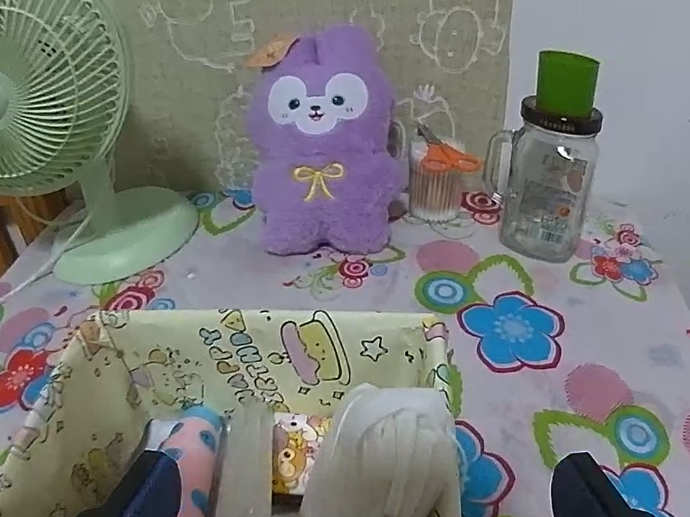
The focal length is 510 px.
[request] If the cloth located at column 585, row 351 is the target, which direction of camera turn would worsen the aim, left or right?
[reply] left
[request] Would it be wrong to say the part of the cloth located at column 585, row 351 is in the right half of the picture?
[reply] no
